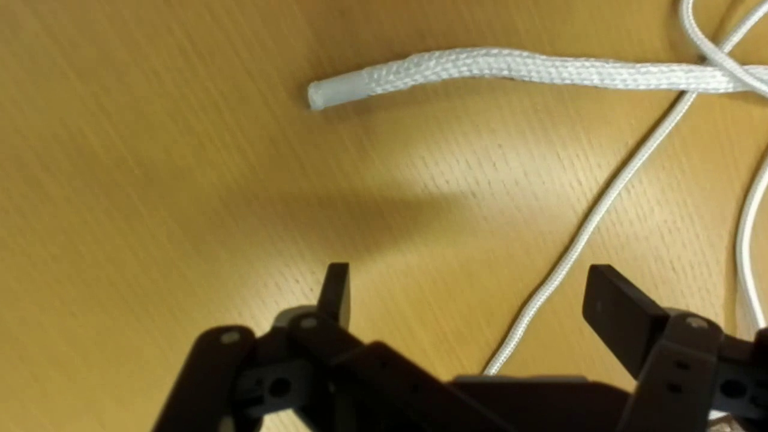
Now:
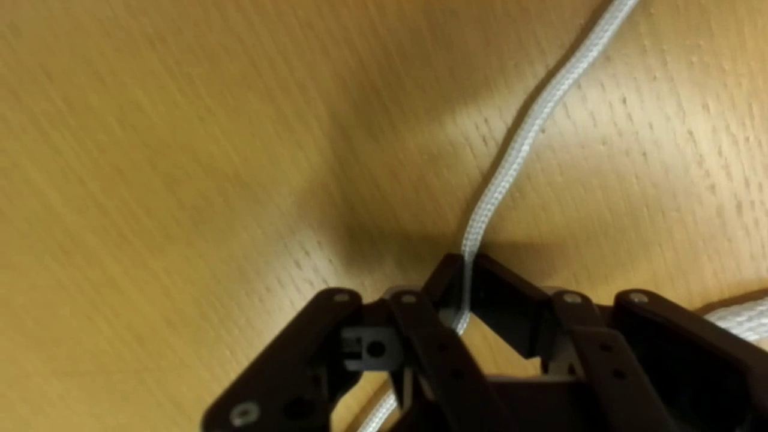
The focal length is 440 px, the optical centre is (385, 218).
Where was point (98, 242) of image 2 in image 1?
hidden
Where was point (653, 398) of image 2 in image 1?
on the gripper
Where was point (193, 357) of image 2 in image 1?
out of view
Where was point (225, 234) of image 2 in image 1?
hidden
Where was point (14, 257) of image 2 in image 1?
hidden
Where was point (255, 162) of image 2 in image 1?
hidden
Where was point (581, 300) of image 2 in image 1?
on the gripper
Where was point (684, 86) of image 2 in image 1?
hidden
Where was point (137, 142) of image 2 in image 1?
hidden
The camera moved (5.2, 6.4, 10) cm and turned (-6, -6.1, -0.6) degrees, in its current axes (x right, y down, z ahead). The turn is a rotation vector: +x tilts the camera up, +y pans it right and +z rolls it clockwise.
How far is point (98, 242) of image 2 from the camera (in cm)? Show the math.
Same point in image 1: hidden, so can't triangulate
Depth by eye: about 16.3 cm
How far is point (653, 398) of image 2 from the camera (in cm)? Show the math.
Same point in image 1: it moves with the camera, so can't triangulate
Depth by eye: about 7.8 cm
